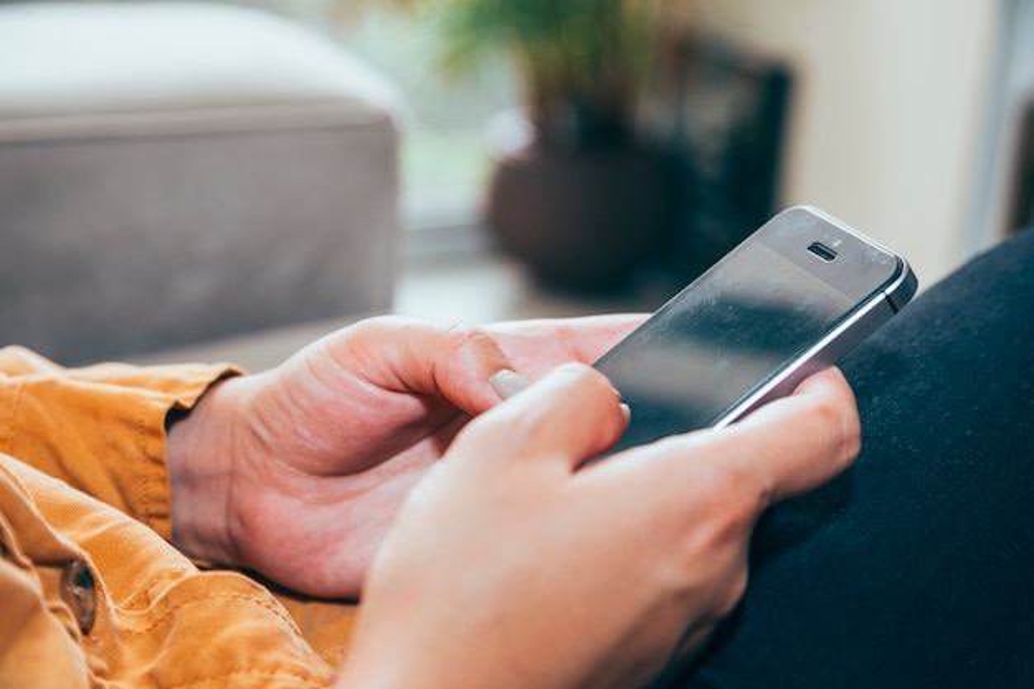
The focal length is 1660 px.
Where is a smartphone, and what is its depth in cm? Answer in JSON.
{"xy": [757, 326], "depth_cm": 41.2}
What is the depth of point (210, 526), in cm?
45.4
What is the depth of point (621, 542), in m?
0.337
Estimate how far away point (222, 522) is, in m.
0.453
